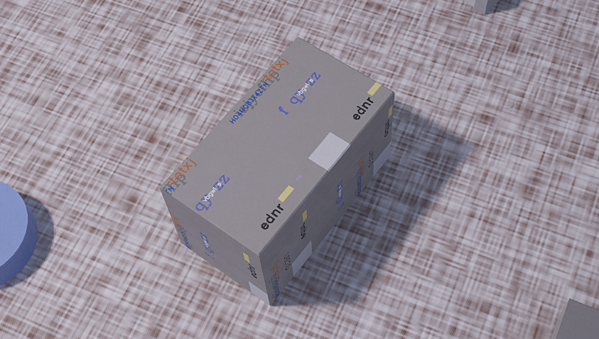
**Which one is closer up, the box @ (281, 168) or point (462, 102)?**
Of the box @ (281, 168) and point (462, 102), the one in front from the camera's view is the box @ (281, 168).

**Which one is closer up, point (483, 32) or point (314, 114)?**
Of point (483, 32) and point (314, 114), the one in front from the camera's view is point (314, 114).

**For this image, determine the depth of point (204, 264). (in inches)**
The distance between the lens and point (204, 264) is 20.6 inches.

**Can you tell how far point (315, 237) is from the camera? (in inches)**
Judging by eye, point (315, 237) is 20.2 inches from the camera.

**Need depth of point (63, 141) from the camera. (in inches)**
The distance between the lens and point (63, 141) is 22.5 inches.

**Say how far the box @ (281, 168) is from point (63, 141). (in inches)**
The straight-line distance between the box @ (281, 168) and point (63, 141) is 6.9 inches.

